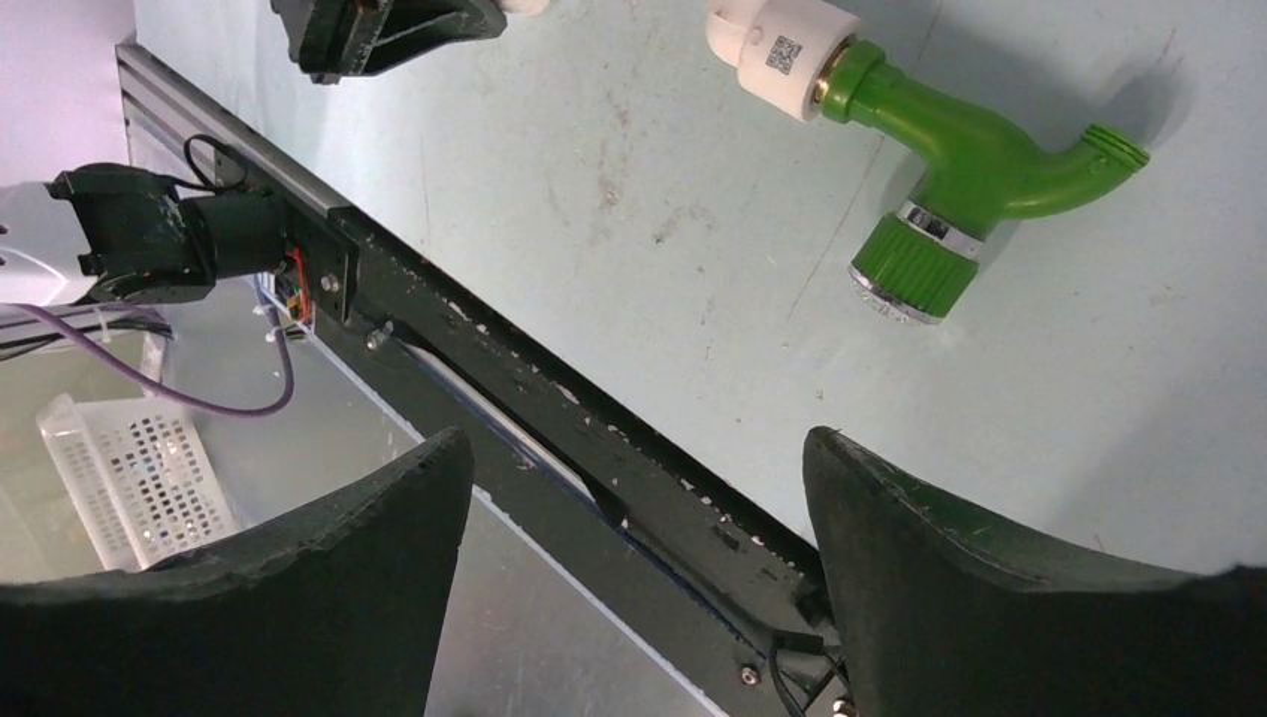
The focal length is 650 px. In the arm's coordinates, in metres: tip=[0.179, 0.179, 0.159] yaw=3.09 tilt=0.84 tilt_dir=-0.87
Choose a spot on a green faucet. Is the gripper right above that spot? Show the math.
Green faucet: at (995, 179)
Spot straight below the gripper: (862, 310)
Gap right in the image ≈ 0.046 m
Gap up in the image ≈ 0.053 m
Image right, in the arm's axes = (cos(yaw), sin(yaw)) = (cos(3.09), sin(3.09)) = (-0.999, 0.052)
Image up, in the arm's axes = (-sin(yaw), cos(yaw)) = (-0.052, -0.999)
Move = gap right * image right + gap up * image up = 0.046 * (-0.999, 0.052) + 0.053 * (-0.052, -0.999) = (-0.049, -0.051) m
Target = tip + move = (0.179, 0.179) + (-0.049, -0.051) = (0.130, 0.128) m
Length of the move = sqrt((-0.049)^2 + (-0.051)^2) = 0.071 m
Lined up (within 0.02 m)? 0.071 >= 0.02, so no
